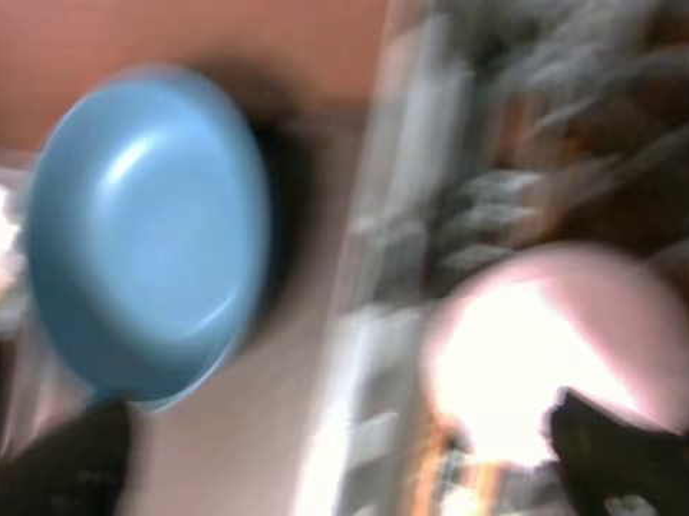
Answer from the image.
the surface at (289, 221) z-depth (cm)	28
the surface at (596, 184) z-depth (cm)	20
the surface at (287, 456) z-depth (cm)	27
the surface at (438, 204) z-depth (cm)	18
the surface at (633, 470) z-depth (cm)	7
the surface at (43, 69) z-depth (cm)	39
